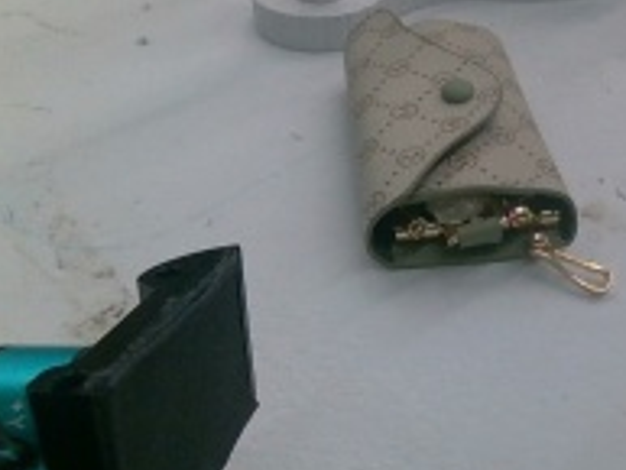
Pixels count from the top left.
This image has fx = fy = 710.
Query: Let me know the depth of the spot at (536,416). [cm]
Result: ~16cm
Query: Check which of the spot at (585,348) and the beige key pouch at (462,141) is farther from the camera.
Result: the beige key pouch at (462,141)
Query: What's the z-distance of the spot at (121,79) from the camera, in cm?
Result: ~30cm
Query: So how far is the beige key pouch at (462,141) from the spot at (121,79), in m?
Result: ~0.15m
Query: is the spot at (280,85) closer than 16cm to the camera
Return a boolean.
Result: false
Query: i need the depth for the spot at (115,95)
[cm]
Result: ~29cm
